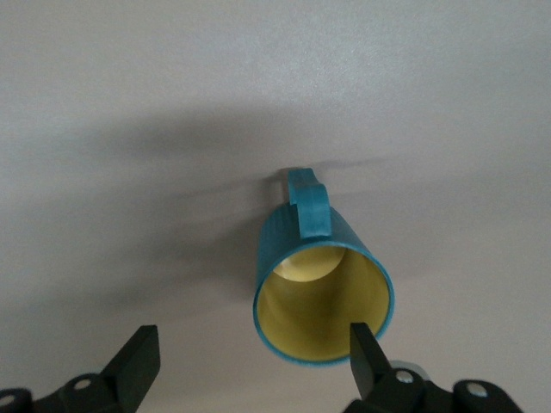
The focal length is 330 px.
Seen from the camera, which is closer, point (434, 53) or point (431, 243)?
point (434, 53)

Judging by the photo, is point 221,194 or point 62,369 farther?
point 62,369

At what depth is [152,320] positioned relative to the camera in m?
0.29

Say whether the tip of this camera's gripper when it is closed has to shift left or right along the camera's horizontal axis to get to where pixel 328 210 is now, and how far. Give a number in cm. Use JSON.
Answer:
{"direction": "right", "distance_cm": 4.0}

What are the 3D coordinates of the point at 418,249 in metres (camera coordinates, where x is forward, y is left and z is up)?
(0.283, -0.121, -0.035)

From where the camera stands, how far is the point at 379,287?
21.0 centimetres

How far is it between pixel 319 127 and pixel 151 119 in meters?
0.12

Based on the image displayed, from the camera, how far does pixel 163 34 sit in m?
0.22

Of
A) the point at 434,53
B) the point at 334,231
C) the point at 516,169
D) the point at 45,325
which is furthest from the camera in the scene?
the point at 45,325

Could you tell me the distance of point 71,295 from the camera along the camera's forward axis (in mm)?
282

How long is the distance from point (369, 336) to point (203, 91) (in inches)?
7.55

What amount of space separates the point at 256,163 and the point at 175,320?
15.9cm

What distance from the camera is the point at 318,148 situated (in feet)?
0.83

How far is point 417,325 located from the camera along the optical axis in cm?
30.8

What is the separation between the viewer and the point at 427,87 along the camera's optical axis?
0.24m

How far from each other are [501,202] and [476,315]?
0.11m

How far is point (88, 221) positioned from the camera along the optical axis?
0.26m

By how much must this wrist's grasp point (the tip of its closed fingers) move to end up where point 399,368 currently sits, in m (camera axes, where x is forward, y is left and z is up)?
(-0.054, -0.051, 0.006)

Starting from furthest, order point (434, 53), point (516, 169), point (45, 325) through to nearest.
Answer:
point (45, 325) → point (516, 169) → point (434, 53)

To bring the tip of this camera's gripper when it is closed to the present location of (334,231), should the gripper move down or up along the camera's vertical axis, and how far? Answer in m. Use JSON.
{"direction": "up", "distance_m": 0.046}

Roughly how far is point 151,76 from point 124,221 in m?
0.11

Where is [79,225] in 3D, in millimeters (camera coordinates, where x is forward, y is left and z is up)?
(263, 158, -14)

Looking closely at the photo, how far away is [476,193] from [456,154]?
39 millimetres

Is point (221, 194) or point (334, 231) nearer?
point (334, 231)

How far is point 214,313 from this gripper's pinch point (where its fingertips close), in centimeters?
14.2

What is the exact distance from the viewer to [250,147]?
250 mm

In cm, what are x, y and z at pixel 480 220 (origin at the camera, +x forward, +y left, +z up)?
(27.7, -17.1, -1.1)
